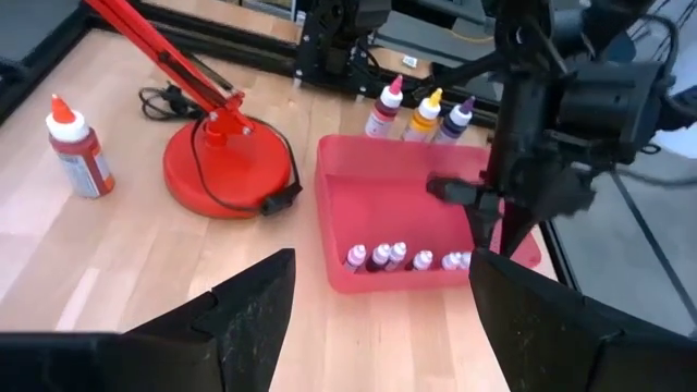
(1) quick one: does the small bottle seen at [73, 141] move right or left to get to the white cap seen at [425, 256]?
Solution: right
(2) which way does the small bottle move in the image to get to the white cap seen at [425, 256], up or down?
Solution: down
